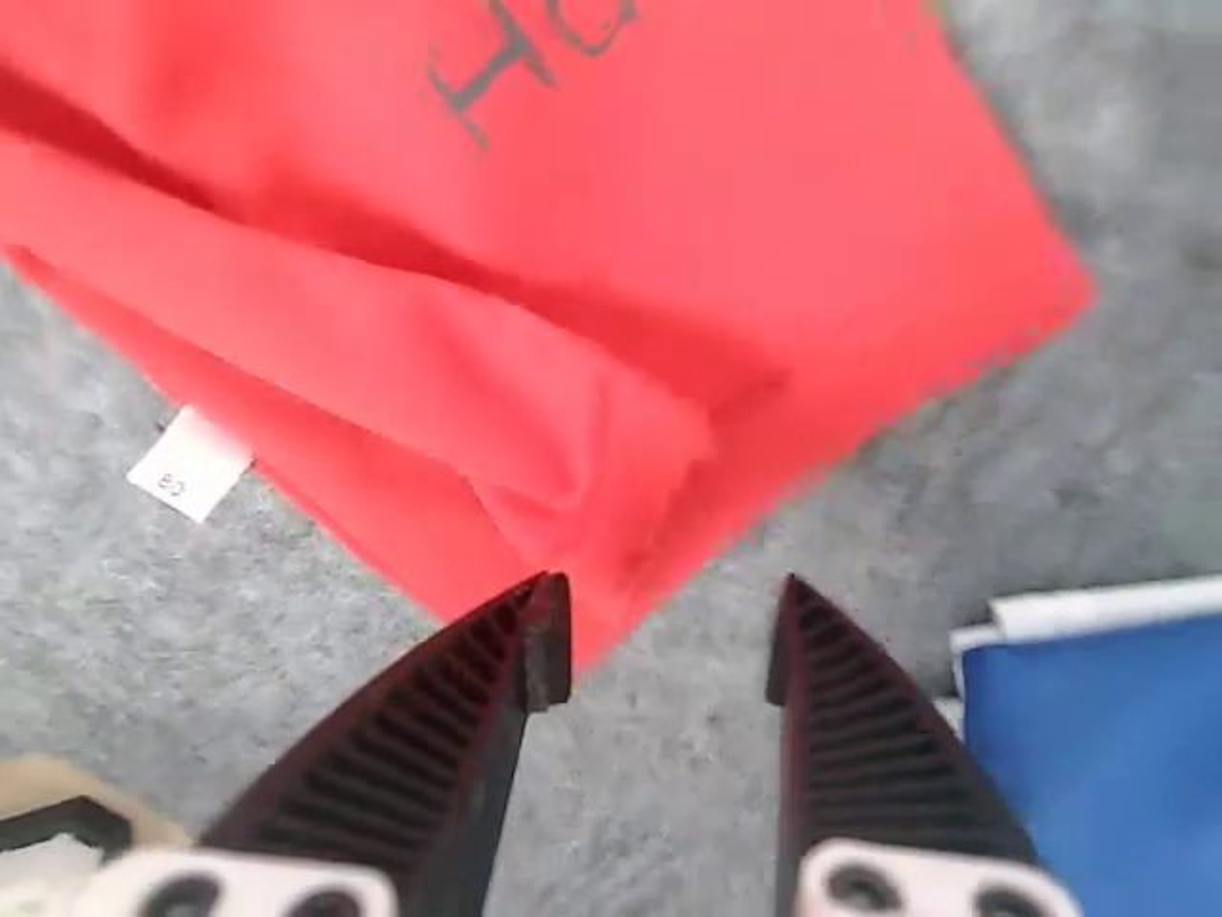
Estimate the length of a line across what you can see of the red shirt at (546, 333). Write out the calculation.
True size ≈ 17.9 cm
Edges: (96, 333), (1051, 333)
Size in the image = 1051 − 96 = 955 px
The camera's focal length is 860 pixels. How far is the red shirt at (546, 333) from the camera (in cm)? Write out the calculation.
Distance = focal length × true size / size in the image = 860 × 17.9 / 955 = 16.1 cm
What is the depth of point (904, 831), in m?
0.080
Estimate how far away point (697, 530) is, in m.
0.178
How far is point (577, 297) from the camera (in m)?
0.160
